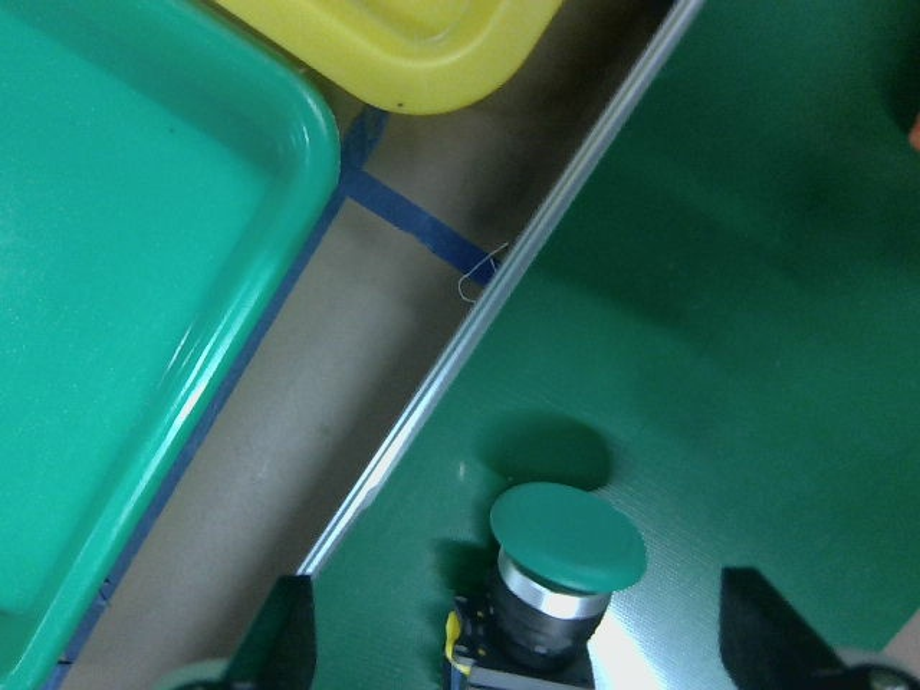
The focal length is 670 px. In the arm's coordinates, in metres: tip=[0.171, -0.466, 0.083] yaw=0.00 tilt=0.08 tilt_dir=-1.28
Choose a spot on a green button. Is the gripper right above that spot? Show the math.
Green button: at (557, 531)
Going straight down, the gripper lands at: (508, 562)
Error right in the picture ~ 0.013 m
Error up in the picture ~ 0.007 m
Picture right, in the arm's axes = (cos(yaw), sin(yaw)) = (cos(0.00), sin(0.00)) = (1.000, 0.000)
Picture up, in the arm's axes = (-sin(yaw), cos(yaw)) = (0.000, 1.000)
Move = error right * picture right + error up * picture up = 0.013 * (1.000, 0.000) + 0.007 * (0.000, 1.000) = (0.013, 0.007) m
New position = tip + move = (0.171, -0.466) + (0.013, 0.007) = (0.184, -0.459) m
Distance to move = sqrt(0.013**2 + 0.007**2) = 0.015 m
Lined up (within 0.02 m)? 0.015 < 0.02, so yes
